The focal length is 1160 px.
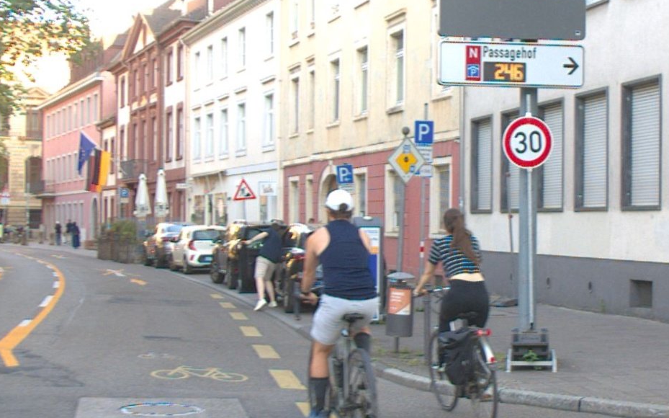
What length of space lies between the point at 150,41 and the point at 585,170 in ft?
161

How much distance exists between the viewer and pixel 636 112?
19263 mm

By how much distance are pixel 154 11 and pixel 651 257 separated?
52.7m

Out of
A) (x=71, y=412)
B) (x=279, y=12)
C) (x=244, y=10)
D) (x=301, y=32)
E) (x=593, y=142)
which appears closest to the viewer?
(x=71, y=412)

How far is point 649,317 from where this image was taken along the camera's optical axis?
725 inches

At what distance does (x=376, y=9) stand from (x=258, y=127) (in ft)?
48.9

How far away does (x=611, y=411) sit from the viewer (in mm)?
10606

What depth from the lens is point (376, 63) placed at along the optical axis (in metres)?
33.6

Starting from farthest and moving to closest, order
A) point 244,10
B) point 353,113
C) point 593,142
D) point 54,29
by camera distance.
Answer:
point 244,10
point 353,113
point 54,29
point 593,142

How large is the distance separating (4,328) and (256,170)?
1230 inches

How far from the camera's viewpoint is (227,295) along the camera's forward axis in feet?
90.1

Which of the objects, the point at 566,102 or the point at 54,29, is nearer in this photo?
the point at 566,102

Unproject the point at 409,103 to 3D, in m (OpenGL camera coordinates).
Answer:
(1.99, 2.66, -30.78)

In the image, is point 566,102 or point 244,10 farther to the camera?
point 244,10

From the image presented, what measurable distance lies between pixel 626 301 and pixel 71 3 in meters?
15.2

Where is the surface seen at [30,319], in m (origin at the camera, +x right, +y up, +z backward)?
(-4.64, -1.62, -18.27)

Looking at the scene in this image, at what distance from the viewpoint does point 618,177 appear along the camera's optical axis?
19.6 m

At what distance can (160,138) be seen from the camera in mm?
63838

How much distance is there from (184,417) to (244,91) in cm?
4105

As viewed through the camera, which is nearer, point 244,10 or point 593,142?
point 593,142

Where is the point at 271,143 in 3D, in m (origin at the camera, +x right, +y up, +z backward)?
(-2.47, 2.45, -46.35)

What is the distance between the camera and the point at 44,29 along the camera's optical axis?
27.3 metres

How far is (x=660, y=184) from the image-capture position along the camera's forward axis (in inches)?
729
